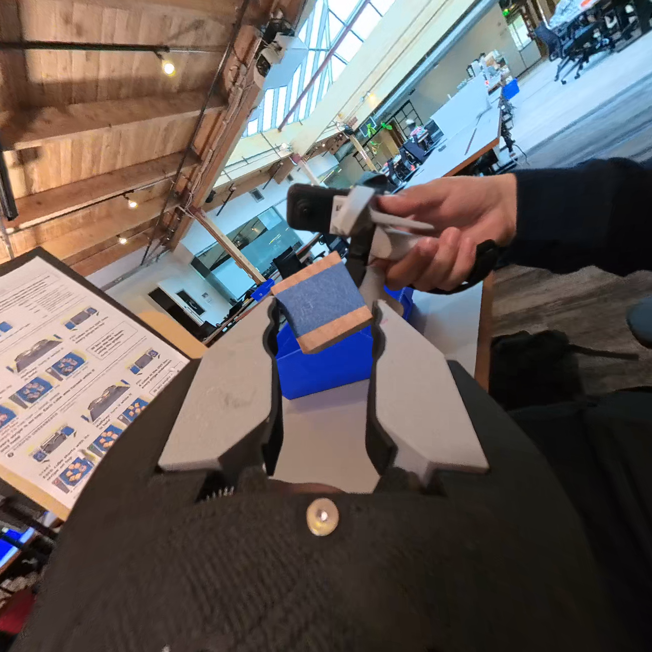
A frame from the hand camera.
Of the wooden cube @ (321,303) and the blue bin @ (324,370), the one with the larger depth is the blue bin.
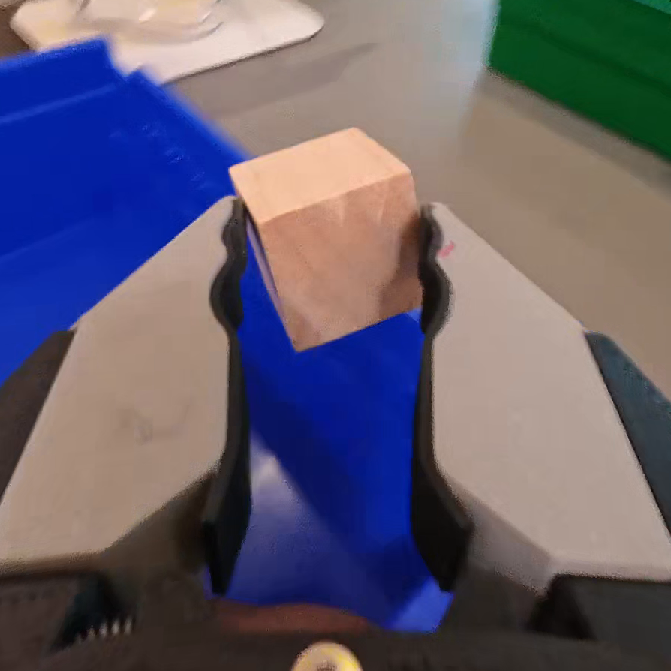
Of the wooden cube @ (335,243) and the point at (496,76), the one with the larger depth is the point at (496,76).
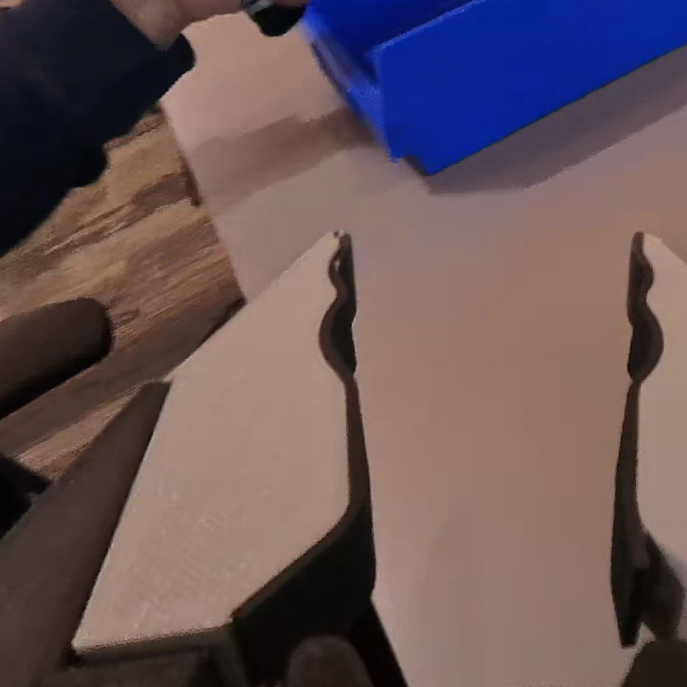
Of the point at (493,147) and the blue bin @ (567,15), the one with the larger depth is the point at (493,147).
